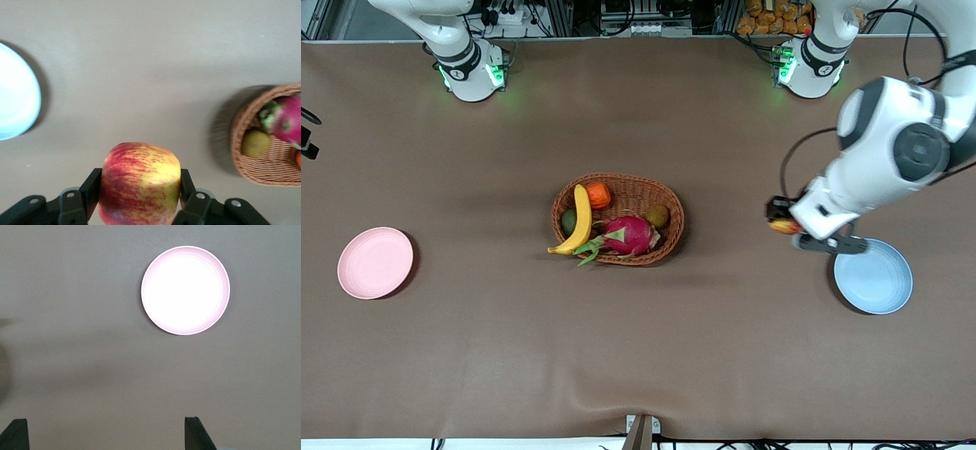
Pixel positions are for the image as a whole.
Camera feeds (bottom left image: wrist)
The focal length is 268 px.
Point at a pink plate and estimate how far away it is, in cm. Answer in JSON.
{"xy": [185, 289], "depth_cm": 60.0}
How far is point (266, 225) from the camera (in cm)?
58.7
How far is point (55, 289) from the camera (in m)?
0.616
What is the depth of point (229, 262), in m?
0.599
